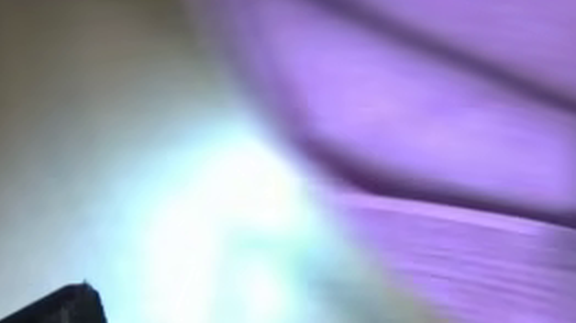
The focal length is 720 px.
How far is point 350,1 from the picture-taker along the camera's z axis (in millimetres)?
221

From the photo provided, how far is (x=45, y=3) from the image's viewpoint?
0.27 metres

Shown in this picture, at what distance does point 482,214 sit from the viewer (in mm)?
209

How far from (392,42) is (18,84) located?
0.450 feet

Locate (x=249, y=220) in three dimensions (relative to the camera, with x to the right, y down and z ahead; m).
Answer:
(-0.011, 0.019, 0.241)

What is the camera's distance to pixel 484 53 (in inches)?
8.06

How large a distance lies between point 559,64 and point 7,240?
0.20 m

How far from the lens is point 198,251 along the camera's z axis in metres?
0.25

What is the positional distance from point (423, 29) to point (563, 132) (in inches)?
2.07

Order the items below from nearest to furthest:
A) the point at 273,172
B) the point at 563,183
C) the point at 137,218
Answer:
1. the point at 563,183
2. the point at 273,172
3. the point at 137,218

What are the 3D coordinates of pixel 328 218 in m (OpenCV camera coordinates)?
(0.014, 0.018, 0.229)

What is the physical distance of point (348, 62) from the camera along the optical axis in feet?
0.73

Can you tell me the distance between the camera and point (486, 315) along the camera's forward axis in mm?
211

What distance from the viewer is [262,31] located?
0.23m

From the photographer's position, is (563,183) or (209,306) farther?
(209,306)

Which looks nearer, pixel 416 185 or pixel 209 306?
pixel 416 185

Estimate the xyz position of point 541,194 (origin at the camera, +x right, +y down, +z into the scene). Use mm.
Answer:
(74, 10, 201)

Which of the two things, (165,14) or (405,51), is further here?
(165,14)

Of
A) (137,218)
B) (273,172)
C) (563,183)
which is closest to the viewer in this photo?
(563,183)

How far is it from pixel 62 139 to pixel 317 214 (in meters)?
0.10

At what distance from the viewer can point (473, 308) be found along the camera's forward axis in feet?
0.70

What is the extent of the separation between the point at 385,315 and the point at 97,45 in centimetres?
13.3

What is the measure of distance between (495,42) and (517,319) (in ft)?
0.27
